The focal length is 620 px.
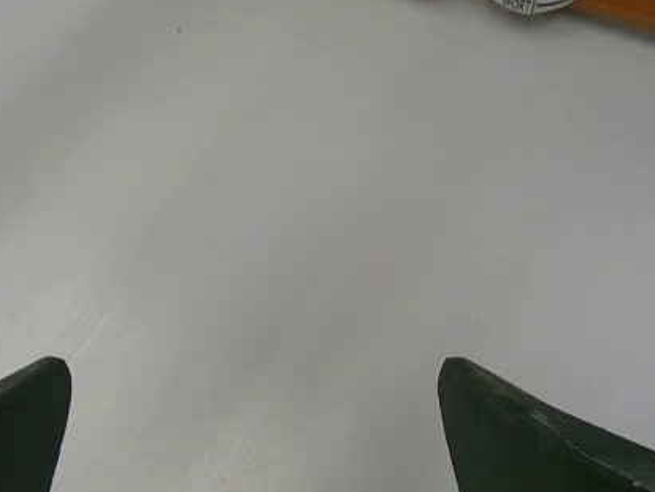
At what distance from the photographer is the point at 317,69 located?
41.7 centimetres

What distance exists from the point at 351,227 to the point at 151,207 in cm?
12.7

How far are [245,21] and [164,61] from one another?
6.2cm

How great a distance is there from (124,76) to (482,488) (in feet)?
1.279

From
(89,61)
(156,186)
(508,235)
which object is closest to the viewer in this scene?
(508,235)

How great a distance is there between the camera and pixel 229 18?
0.442 meters

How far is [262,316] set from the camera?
35.2cm

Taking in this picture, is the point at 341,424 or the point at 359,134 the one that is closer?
the point at 341,424

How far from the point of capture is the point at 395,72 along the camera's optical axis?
410 millimetres

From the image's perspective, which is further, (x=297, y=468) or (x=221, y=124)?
(x=221, y=124)

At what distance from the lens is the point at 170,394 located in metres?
0.338

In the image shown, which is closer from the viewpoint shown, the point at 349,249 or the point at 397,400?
the point at 397,400

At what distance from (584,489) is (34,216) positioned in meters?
0.386

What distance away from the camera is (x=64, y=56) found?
1.456ft

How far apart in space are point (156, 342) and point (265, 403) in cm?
7.5

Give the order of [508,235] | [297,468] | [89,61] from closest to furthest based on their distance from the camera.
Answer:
[297,468] → [508,235] → [89,61]

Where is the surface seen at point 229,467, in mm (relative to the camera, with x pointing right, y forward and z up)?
(-52, 320, -118)

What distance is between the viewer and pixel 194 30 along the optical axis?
44.1 cm

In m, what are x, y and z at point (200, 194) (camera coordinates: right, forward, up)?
(-0.080, 0.388, 0.032)

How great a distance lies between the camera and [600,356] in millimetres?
328

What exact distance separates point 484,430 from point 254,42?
36.4 cm

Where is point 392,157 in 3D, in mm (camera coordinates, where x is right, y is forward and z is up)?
(38, 385, 52)

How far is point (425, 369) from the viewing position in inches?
13.11
